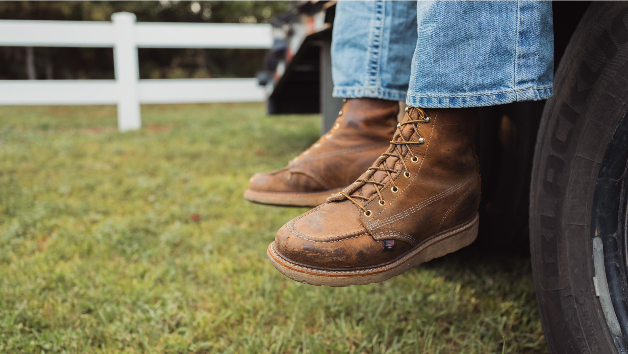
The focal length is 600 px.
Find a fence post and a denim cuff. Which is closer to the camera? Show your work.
Fence post: pixel (126, 71), depth ≈ 353.5 cm
Denim cuff: pixel (478, 98), depth ≈ 79.5 cm
Comparison: 79.5 < 353.5
Closer to the camera: denim cuff
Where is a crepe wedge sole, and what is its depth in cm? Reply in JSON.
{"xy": [378, 271], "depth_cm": 83.0}
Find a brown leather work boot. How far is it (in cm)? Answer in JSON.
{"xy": [392, 207], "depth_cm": 84.4}
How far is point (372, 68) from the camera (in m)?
0.991
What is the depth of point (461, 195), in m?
0.882
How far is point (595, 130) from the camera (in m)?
0.738
